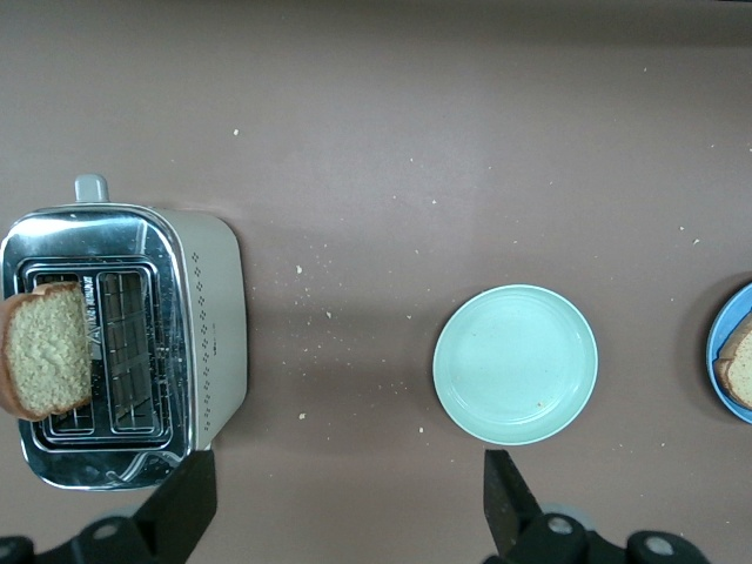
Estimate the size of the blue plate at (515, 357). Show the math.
Real size ≈ 19.8 cm
Edge pixels: (434, 364), (596, 364)
Size in pixels = 596 − 434 = 162 px
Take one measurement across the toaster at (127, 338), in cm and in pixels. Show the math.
Real size ≈ 24.3 cm
Edge pixels: (114, 204), (142, 487)
Size in pixels = √((142 − 114)² + (487 − 204)²) = 284 px
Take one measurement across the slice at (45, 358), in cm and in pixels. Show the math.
Real size ≈ 10.5 cm
Edge pixels: (45, 284), (45, 416)
Size in pixels = 416 − 284 = 132 px
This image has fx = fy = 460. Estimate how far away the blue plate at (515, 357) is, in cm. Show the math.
Depth = focal length × real size / size in pixels = 460 × 19.8 / 162 = 56.2 cm
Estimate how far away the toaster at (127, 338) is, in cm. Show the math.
Depth = focal length × real size / size in pixels = 460 × 24.3 / 284 = 39.4 cm
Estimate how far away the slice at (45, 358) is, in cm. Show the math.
Depth = focal length × real size / size in pixels = 460 × 10.5 / 132 = 36.6 cm
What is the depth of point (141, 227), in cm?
36.5
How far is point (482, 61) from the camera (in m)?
0.526
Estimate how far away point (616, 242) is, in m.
0.551
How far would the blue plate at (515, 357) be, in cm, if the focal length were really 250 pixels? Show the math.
Depth = focal length × real size / size in pixels = 250 × 19.8 / 162 = 30.6 cm
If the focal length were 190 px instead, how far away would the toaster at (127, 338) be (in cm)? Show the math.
Depth = focal length × real size / size in pixels = 190 × 24.3 / 284 = 16.3 cm
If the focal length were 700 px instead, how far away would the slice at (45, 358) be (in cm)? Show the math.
Depth = focal length × real size / size in pixels = 700 × 10.5 / 132 = 55.7 cm
